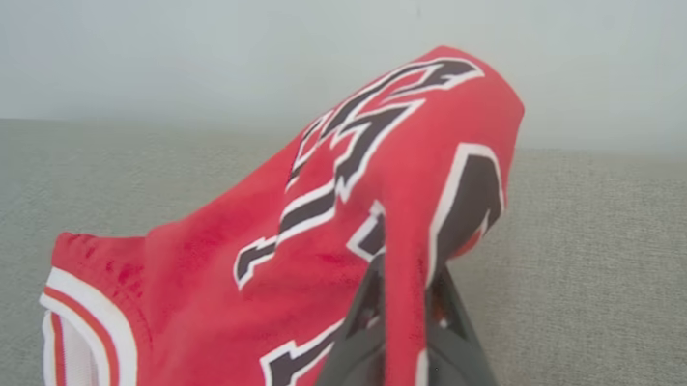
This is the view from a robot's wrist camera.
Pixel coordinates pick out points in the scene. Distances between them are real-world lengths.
Q: Measure the straight-line distance from point [519, 255] to point [539, 231].
A: 1.8 cm
Q: Point [465, 267] — depth?
A: 19.6 cm
Q: point [519, 255] further than 40 cm from cam
Return a boolean.
A: false
Q: Point [535, 290] — depth?
A: 18.5 cm
